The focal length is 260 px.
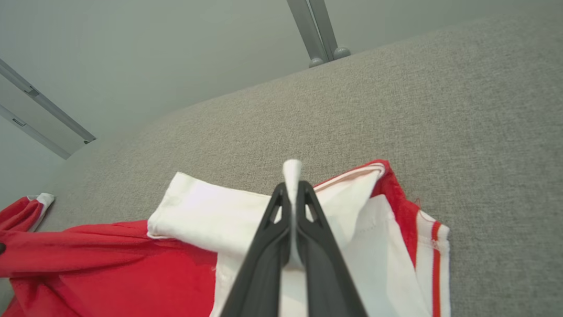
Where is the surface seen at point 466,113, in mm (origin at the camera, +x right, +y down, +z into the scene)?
(135, -33, 186)

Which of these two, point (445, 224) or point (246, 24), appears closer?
point (445, 224)

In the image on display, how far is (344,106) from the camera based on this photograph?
247 millimetres

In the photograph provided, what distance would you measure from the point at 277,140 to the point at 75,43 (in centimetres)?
76.3

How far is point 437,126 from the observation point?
188 millimetres

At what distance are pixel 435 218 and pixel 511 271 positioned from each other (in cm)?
4.1

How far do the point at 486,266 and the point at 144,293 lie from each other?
22.3cm

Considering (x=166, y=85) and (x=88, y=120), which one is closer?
(x=166, y=85)

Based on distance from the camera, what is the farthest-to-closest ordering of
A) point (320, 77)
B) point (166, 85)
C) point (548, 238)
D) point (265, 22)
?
point (166, 85) → point (265, 22) → point (320, 77) → point (548, 238)

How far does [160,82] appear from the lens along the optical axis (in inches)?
29.30

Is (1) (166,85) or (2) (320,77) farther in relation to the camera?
(1) (166,85)

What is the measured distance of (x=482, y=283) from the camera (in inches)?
4.70

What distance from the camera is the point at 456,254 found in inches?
5.19

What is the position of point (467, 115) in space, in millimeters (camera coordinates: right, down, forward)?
(134, -31, 184)

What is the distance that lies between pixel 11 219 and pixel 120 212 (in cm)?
22.7

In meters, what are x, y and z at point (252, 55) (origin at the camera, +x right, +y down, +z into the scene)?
(-0.069, -0.251, 0.642)

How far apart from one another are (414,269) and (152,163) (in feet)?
1.039

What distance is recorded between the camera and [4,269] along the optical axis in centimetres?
23.0

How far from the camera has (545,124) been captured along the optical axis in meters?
0.156

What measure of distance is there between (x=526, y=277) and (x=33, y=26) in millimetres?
1040

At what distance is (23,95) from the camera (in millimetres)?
837

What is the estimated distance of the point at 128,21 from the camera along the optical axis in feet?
2.049

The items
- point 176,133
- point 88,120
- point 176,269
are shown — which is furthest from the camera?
point 88,120
